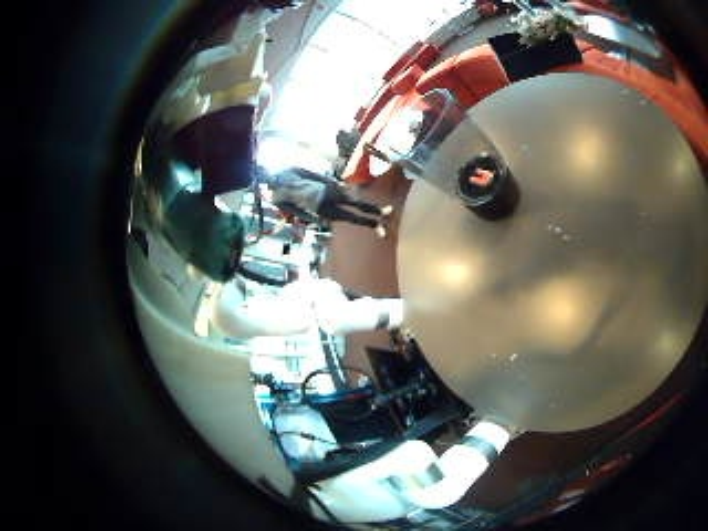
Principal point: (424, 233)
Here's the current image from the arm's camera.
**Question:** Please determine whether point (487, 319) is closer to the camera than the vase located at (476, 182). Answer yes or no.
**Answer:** no

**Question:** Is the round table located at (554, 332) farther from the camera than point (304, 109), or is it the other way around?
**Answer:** point (304, 109)

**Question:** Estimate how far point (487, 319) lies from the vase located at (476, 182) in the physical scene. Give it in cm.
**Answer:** 26.7 centimetres

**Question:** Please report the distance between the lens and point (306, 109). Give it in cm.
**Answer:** 304.3 centimetres

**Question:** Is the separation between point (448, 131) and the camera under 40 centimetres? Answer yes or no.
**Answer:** yes

